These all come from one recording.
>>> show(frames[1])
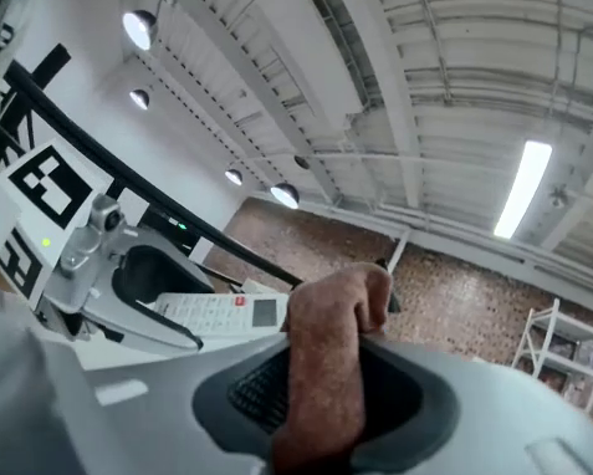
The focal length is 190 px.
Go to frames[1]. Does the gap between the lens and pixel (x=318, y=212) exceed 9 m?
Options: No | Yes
No
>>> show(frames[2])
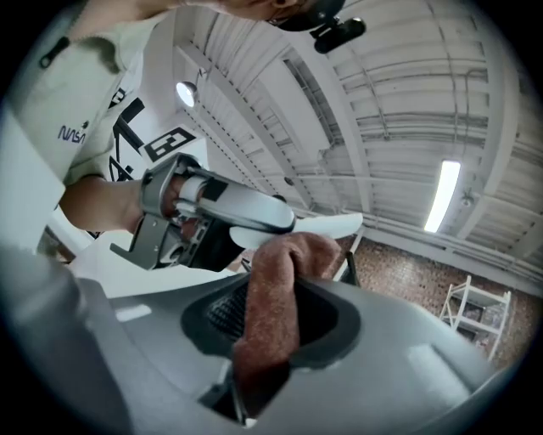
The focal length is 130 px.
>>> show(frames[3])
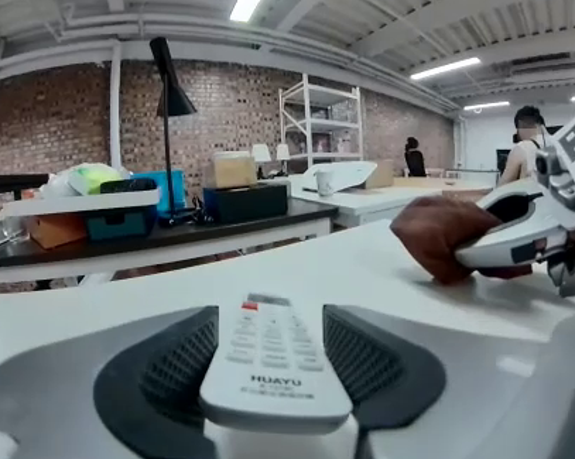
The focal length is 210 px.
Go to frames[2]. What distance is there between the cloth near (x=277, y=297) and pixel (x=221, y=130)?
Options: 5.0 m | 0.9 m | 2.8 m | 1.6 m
5.0 m
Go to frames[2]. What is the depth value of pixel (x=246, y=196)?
0.1 m
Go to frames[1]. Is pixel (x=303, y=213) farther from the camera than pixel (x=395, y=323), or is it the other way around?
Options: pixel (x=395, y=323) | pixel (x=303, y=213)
pixel (x=303, y=213)
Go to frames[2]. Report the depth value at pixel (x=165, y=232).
0.1 m
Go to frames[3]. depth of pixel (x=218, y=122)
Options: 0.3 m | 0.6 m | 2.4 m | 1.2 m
2.4 m
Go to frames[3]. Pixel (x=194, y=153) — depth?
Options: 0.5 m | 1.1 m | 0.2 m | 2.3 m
2.3 m
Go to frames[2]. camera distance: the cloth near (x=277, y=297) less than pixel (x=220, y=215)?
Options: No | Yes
Yes
